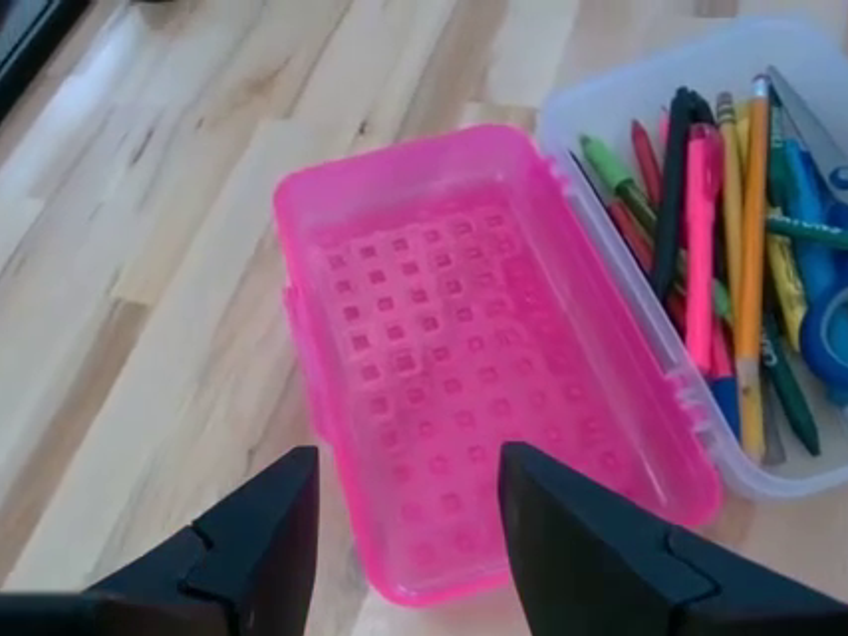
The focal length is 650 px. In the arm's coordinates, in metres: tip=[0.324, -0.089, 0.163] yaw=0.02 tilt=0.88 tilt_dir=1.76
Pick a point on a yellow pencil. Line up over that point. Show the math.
Yellow pencil: at (749, 317)
Where the gripper would land: (468, 619)
Offset right in the image ≈ 0.125 m
Offset up in the image ≈ 0.109 m
Image right, in the arm's axes = (cos(yaw), sin(yaw)) = (cos(0.02), sin(0.02)) = (1.000, 0.020)
Image up, in the arm's axes = (-sin(yaw), cos(yaw)) = (-0.020, 1.000)
Move = offset right * image right + offset up * image up = 0.125 * (1.000, 0.020) + 0.109 * (-0.020, 1.000) = (0.123, 0.112) m
Goal = tip + move = (0.324, -0.089) + (0.123, 0.112) = (0.447, 0.023) m
Distance to move = sqrt(0.123^2 + 0.112^2) = 0.166 m
Lined up to begin with (within 0.02 m)? 0.166 >= 0.02, so no
